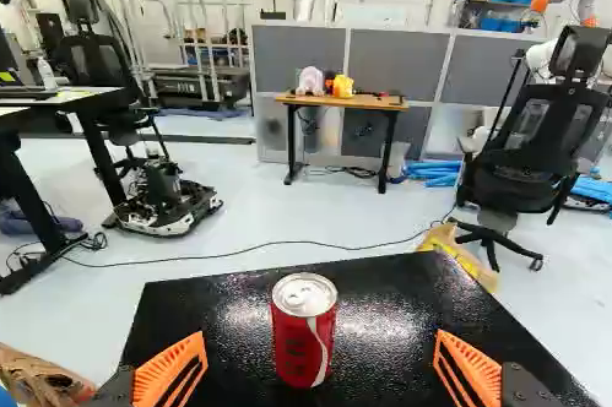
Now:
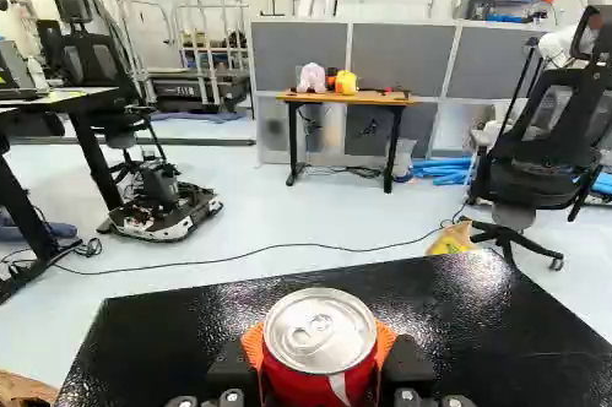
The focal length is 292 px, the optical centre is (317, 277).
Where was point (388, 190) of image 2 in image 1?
[382, 191]
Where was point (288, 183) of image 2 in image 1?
[286, 182]
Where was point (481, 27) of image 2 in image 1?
[474, 36]
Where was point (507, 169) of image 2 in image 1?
[490, 175]
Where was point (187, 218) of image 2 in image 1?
[188, 215]
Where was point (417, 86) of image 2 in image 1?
[412, 91]
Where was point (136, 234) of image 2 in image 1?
[140, 229]
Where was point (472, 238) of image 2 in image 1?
[458, 239]
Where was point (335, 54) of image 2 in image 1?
[333, 58]
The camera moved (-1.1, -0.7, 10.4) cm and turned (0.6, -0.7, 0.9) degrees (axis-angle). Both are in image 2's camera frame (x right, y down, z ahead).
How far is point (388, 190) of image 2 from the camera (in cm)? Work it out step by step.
Same point in image 1: (382, 191)
Lens distortion: small
Corrected for the turn = (382, 191) rotated by (-0.6, 0.7, -0.9) degrees = (384, 193)
Disparity in x = 384 - 388 = -4 px, too small to triangulate
Depth by eye ≈ 254.8 cm
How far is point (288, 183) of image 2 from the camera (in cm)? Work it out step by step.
Same point in image 1: (286, 182)
Lens distortion: small
Corrected for the turn = (286, 182) rotated by (-0.6, 0.7, -0.9) degrees = (288, 186)
Disparity in y = 186 - 183 = 3 px, too small to triangulate
Depth by eye ≈ 261.6 cm
